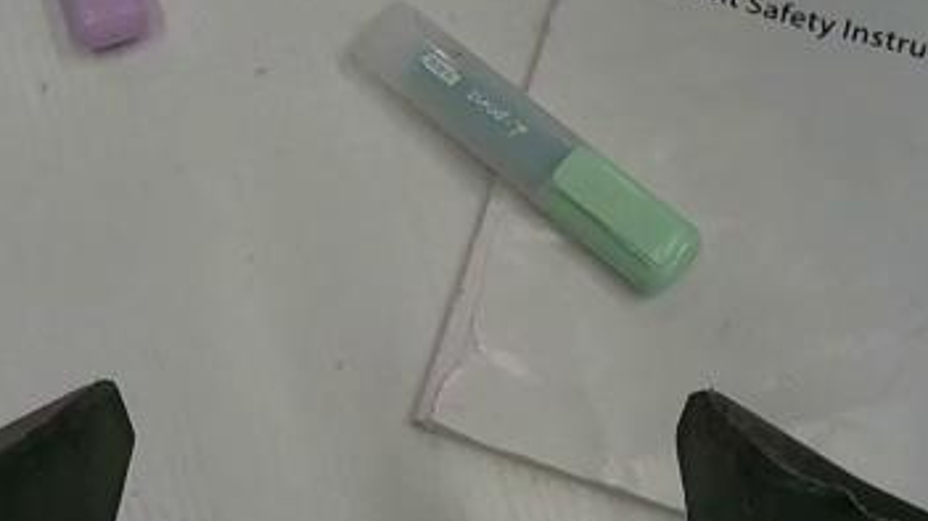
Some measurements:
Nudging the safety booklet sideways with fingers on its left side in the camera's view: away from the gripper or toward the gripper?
Away from the gripper.
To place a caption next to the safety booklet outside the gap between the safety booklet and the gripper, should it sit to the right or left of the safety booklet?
Right.
